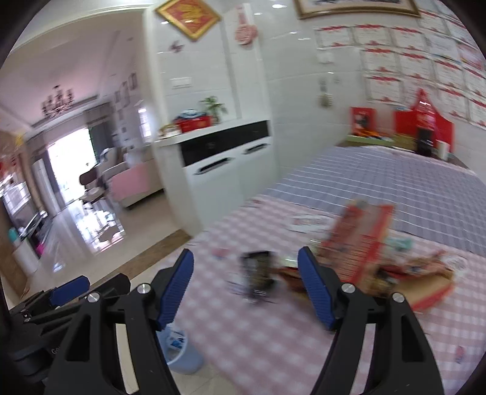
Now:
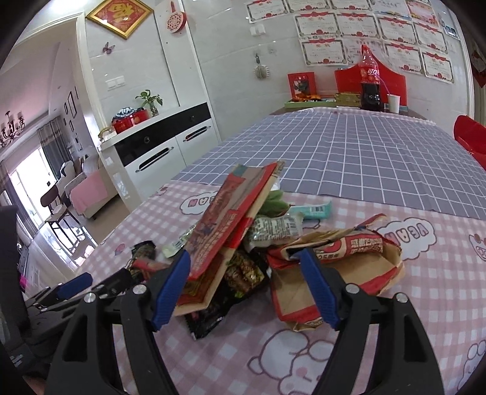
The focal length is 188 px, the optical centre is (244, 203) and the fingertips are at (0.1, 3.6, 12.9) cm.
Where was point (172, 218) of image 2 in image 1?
[278, 232]
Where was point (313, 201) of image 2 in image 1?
[395, 235]
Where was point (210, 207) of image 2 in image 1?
[337, 230]
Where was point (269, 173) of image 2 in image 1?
[387, 212]
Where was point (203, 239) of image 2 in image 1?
[337, 255]
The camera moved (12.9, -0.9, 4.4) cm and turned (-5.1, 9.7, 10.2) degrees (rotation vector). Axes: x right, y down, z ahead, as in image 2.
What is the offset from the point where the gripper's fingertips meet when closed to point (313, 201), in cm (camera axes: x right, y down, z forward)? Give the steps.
Match in image 1: (395, 235)
Lens distortion: too large to triangulate
Depth by eye ~ 24.4 cm
Right of the camera ~ 9.4 cm
Down from the camera ~ -0.2 cm
From the fingertips = (right, down, depth) - fingertips = (9.4, -0.2, 24.4) - (0.1, 3.6, 12.9) = (9.3, -3.8, 11.5) cm
If I closed now, would that point be between the fingertips? no
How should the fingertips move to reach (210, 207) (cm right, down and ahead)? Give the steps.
Match in image 1: (337, 230)
Lens distortion: too large to triangulate
Depth by eye ~ 20.5 cm
Right of the camera = (x - centre x) * depth / focal length = (210 - 244) * 20.5 / 188 = -3.7 cm
Down from the camera = (y - centre y) * depth / focal length = (207 - 203) * 20.5 / 188 = 0.4 cm
From the fingertips = (right, down, depth) - fingertips = (-3.7, 0.4, 20.5) - (0.1, 3.6, 12.9) = (-3.8, -3.2, 7.6) cm
If I closed now, would that point be between the fingertips? no
